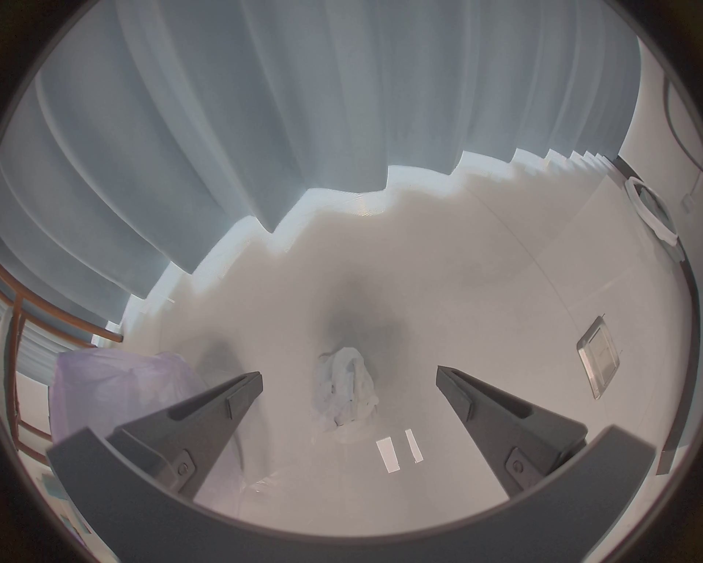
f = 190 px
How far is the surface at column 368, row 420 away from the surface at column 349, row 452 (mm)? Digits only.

52

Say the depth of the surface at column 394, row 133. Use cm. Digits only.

31.8

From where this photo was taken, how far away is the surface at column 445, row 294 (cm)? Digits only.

27.3

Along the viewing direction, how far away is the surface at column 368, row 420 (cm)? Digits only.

21.0

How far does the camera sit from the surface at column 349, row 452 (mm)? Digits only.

195

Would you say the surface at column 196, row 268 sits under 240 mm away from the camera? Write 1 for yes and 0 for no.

0

